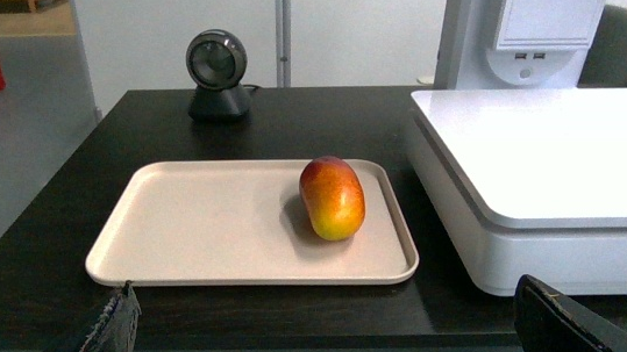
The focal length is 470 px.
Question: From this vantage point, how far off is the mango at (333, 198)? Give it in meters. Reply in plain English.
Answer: Depth: 0.447 m.

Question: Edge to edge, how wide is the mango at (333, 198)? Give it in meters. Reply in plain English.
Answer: Something like 0.061 m.

